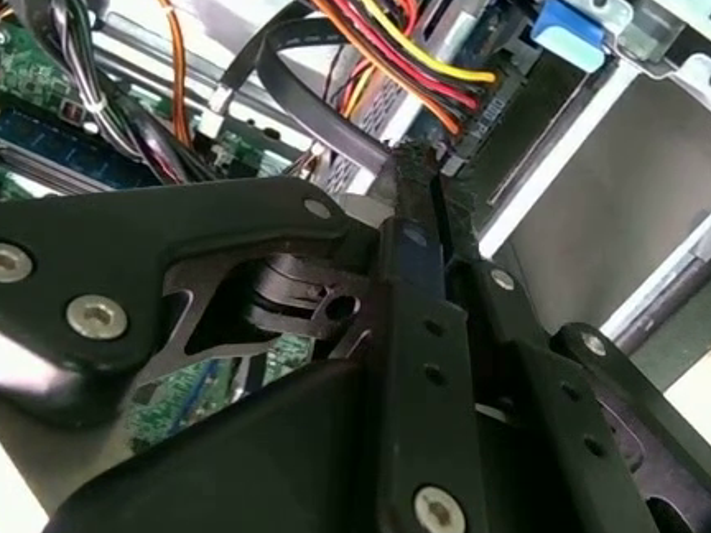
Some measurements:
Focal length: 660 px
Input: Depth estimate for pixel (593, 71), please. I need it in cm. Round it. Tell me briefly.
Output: Along the camera's viewing axis, pixel (593, 71) is 15 centimeters out.
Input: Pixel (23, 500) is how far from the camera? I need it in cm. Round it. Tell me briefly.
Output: From the lens, pixel (23, 500) is about 6 centimeters away.
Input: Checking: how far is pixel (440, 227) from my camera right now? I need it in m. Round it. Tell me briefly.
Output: Pixel (440, 227) lies at roughly 0.14 meters from the camera.
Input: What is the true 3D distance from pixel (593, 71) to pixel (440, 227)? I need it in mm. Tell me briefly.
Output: A string stretched from pixel (593, 71) to pixel (440, 227) would measure 51 millimeters.
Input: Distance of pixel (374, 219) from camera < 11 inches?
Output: yes
